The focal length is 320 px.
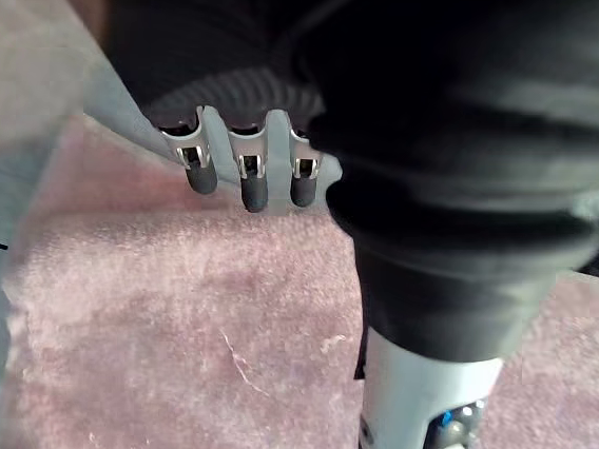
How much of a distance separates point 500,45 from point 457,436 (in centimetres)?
7.6

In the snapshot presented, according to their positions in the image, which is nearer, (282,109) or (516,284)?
(516,284)

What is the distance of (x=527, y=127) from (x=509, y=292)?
0.028m

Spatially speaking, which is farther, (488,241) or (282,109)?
(282,109)

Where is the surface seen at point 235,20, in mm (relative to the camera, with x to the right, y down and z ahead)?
(-12, -39, 63)

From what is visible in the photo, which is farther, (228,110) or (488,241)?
(228,110)

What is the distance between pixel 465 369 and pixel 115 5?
101mm

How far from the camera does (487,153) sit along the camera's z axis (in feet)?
0.162

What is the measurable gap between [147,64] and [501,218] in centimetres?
8.3

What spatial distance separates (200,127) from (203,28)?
0.059 m

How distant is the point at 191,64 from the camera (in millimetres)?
77

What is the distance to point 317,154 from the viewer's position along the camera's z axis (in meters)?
0.151

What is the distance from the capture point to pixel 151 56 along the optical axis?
0.250ft

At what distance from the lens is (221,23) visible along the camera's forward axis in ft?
0.213

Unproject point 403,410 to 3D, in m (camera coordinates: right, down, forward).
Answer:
(0.024, 0.043, 0.071)

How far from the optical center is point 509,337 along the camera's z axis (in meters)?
0.060

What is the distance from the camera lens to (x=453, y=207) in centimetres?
5.3

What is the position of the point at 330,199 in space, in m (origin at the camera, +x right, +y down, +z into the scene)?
(0.007, -0.005, 0.071)

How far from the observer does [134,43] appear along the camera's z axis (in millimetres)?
73

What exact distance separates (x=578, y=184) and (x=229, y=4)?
0.067 meters

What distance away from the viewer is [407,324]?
60 millimetres
